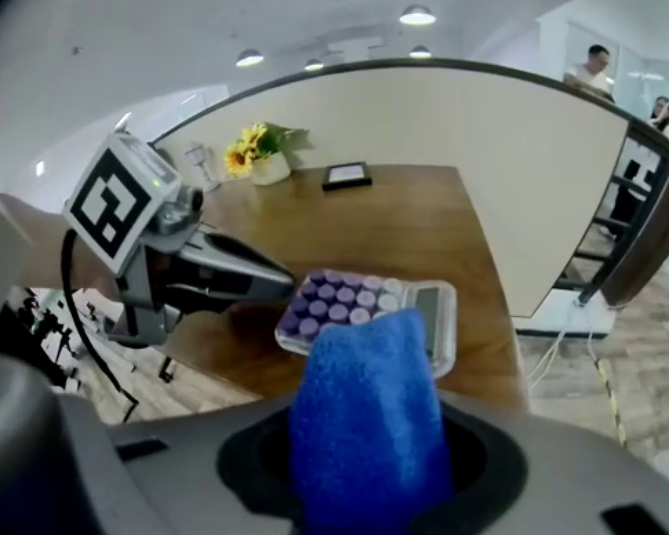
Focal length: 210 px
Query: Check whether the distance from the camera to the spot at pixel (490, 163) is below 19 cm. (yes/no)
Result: no
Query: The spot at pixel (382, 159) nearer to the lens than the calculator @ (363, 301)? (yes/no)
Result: no
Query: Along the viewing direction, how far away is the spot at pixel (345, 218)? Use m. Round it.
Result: about 0.36 m
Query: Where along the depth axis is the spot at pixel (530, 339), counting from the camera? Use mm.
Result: about 703 mm
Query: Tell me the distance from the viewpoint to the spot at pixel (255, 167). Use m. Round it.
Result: about 0.57 m
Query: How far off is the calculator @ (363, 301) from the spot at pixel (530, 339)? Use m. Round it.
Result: about 1.10 m
